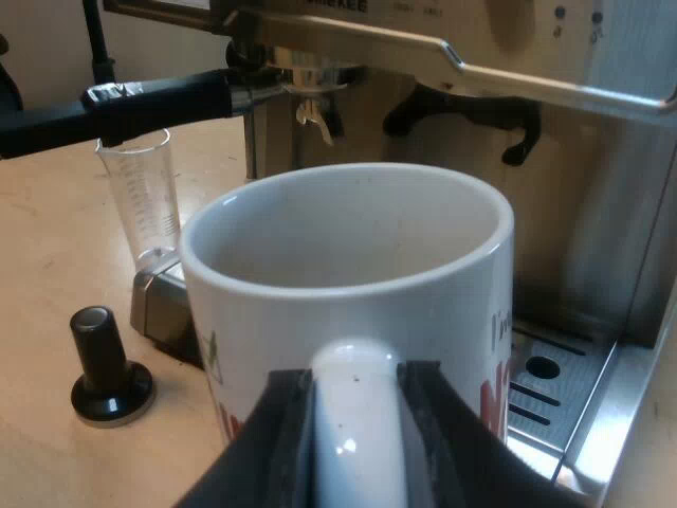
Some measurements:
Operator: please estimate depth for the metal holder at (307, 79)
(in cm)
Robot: roughly 35.0 centimeters
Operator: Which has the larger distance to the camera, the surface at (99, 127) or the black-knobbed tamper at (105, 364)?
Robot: the black-knobbed tamper at (105, 364)
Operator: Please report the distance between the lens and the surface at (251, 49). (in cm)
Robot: roughly 34.1 centimeters
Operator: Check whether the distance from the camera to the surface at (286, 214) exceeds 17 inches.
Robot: no
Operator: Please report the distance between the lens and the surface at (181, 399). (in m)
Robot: roughly 0.421 meters
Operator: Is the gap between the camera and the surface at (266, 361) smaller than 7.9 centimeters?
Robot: no
